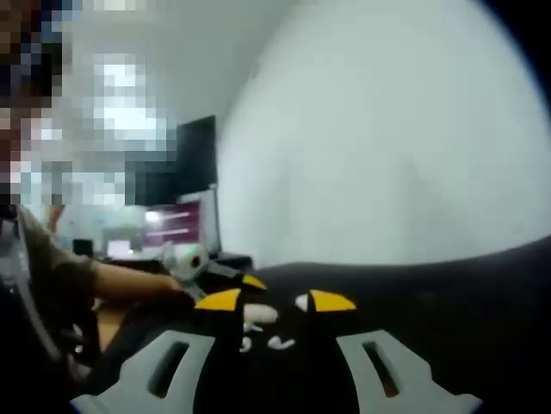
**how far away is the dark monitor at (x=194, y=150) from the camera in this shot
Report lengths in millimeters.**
759 mm

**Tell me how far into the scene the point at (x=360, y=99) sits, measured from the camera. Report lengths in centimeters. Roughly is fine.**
51 cm

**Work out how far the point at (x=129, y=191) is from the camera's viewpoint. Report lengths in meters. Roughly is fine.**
0.83 m

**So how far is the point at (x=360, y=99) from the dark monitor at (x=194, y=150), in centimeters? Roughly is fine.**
73 cm

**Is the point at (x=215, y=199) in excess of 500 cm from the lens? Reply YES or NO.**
NO

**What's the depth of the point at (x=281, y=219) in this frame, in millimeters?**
997 mm

